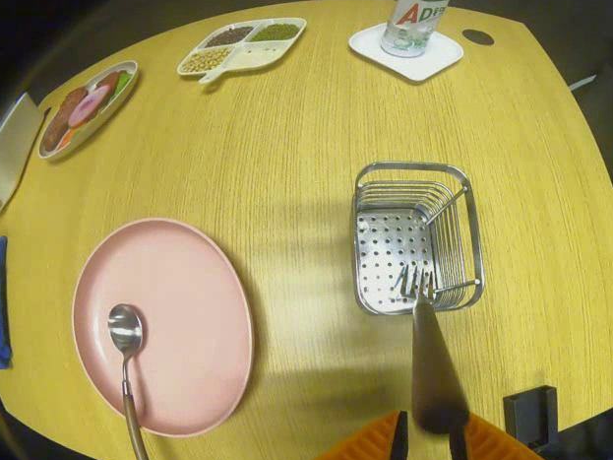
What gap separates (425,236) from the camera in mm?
280

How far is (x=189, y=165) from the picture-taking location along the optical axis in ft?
1.10

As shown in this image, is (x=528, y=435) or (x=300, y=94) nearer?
(x=528, y=435)

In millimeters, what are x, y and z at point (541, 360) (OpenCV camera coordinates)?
(229, 150, 227)

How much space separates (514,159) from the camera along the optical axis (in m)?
0.32

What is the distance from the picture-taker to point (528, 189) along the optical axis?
30.2 cm

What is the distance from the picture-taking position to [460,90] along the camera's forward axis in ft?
1.19

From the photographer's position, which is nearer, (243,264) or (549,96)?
(243,264)

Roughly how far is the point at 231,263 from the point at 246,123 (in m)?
0.18

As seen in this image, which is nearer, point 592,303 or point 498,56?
point 592,303

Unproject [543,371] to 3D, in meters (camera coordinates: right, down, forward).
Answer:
(0.230, 0.165, 0.222)

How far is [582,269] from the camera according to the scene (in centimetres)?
26.0

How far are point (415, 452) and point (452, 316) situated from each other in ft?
0.52

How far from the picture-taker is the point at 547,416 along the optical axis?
183 mm

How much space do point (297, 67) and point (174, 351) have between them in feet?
1.31

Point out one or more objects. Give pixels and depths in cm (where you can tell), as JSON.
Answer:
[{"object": "bottle", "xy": [419, 5]}, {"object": "pink plate", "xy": [189, 305], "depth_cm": 27.3}, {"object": "wire cutlery holder", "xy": [371, 223]}, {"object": "spoon", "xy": [127, 355]}, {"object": "white coaster", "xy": [407, 54], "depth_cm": 37.7}, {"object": "fork", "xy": [430, 355]}]

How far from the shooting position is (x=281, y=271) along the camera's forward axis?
0.940 feet

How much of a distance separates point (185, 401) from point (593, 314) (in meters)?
0.46
